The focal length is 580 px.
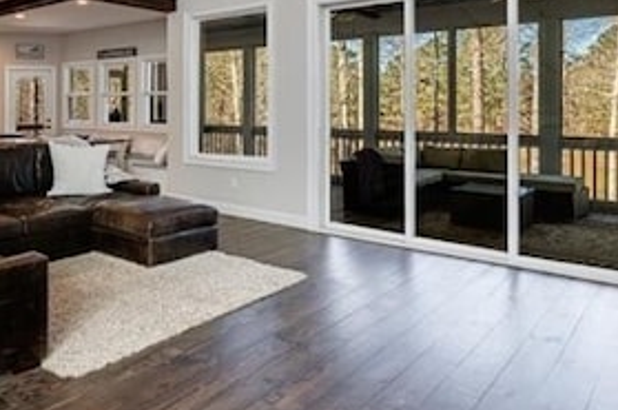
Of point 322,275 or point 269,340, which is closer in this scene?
point 269,340

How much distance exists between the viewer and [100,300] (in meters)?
3.59

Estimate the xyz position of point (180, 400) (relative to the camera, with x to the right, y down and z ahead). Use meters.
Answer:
(-0.58, 0.83, 2.60)

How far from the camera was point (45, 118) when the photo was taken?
961cm

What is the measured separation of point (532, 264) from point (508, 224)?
0.34 m

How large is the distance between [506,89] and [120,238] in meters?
3.32

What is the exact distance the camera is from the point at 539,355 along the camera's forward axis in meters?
3.45

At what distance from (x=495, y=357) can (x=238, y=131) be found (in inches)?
159

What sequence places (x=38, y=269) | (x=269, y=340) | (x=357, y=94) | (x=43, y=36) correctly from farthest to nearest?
(x=43, y=36) > (x=357, y=94) > (x=269, y=340) > (x=38, y=269)

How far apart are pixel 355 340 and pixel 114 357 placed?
51.3 inches

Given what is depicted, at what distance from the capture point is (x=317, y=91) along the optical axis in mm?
5914

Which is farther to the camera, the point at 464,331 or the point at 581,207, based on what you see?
the point at 581,207

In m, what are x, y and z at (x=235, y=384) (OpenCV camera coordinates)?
(-0.37, 0.80, 2.80)

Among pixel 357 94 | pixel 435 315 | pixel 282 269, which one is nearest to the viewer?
pixel 435 315

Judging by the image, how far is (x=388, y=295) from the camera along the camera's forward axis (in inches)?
165

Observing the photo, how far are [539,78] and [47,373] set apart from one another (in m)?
4.14

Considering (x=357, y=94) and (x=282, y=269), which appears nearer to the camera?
(x=282, y=269)

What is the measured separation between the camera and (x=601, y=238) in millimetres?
5001

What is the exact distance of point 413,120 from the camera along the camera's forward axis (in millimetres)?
5460

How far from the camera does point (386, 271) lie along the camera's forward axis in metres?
4.75

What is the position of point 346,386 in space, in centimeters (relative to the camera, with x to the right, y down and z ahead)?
(12, 80, 289)

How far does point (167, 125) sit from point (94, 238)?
341cm

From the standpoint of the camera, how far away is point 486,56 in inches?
201
